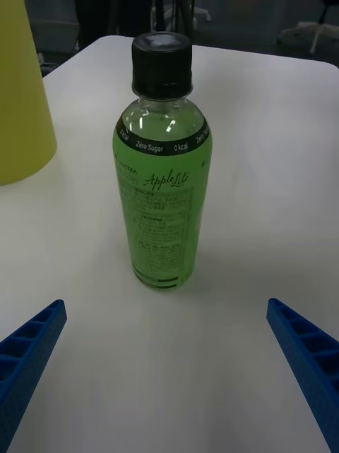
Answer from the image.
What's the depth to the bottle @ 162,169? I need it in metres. Close to 0.155 m.
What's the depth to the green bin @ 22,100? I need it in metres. Close to 0.320 m.
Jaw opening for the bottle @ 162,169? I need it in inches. I'd estimate 2.2 in.
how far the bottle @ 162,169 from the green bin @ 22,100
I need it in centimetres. It's about 26.1 cm.
